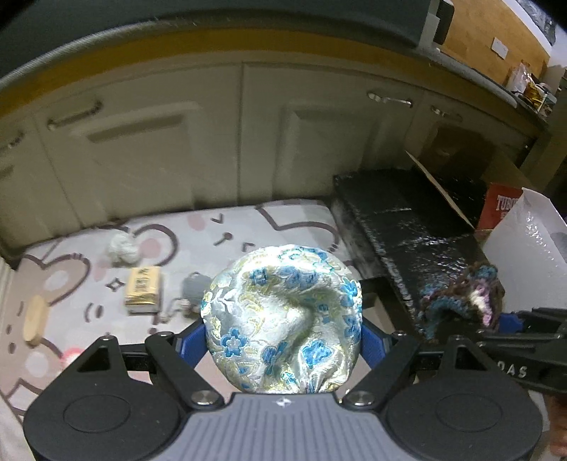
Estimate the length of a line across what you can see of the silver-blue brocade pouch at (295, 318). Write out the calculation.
Physical span ≈ 7.7 cm
Edges: (204, 321), (362, 317)
Span in the image = √((362 - 204)² + (321 - 317)²) = 158 px
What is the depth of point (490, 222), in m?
0.44
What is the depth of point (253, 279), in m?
0.12
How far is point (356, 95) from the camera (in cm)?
36.2
